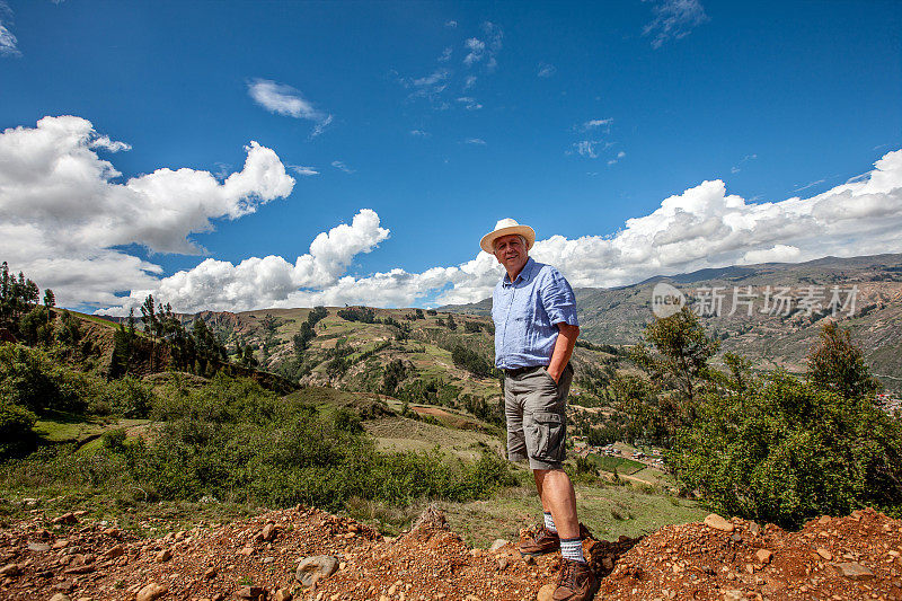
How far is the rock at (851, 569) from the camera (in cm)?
301.4
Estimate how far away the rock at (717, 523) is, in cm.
400.8
